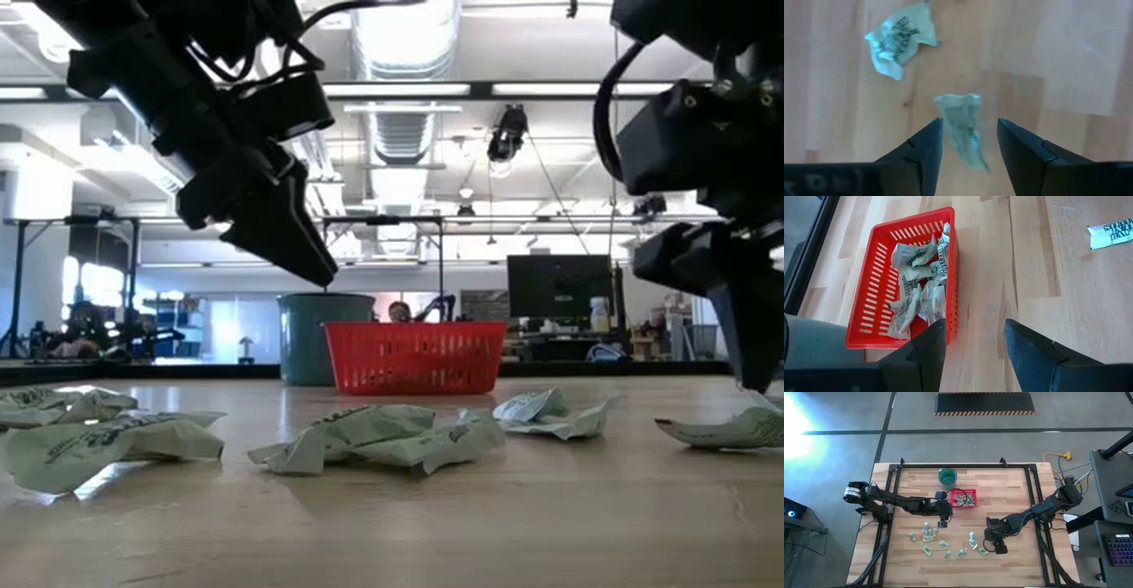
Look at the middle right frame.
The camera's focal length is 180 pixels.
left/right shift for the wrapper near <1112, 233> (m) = right by 0.144
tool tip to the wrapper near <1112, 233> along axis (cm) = 9.3
